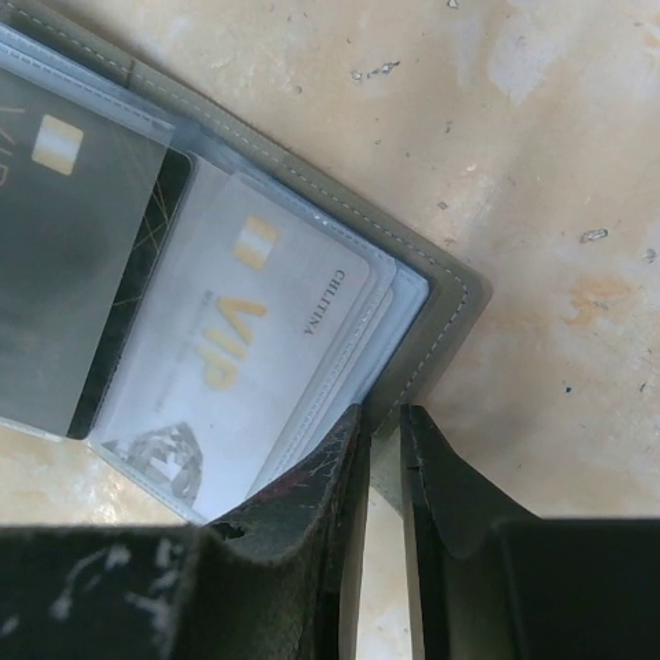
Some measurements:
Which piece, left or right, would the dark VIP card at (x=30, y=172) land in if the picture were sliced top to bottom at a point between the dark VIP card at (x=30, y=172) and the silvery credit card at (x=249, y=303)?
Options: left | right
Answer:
left
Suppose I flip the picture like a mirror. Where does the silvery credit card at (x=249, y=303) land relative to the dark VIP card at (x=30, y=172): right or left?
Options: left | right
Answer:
left
